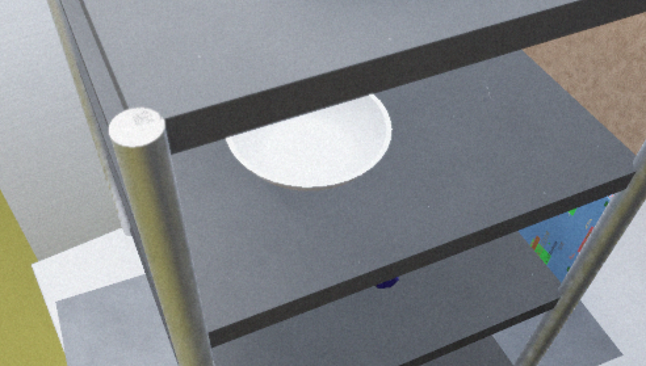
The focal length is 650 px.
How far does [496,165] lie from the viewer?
41.6cm

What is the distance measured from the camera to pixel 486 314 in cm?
51.2

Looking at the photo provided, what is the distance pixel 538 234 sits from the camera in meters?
0.861

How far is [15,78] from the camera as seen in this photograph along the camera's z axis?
0.976 m

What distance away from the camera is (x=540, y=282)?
0.534 m

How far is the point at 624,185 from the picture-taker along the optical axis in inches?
16.71

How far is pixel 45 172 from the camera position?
1.121 meters

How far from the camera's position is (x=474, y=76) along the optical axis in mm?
474
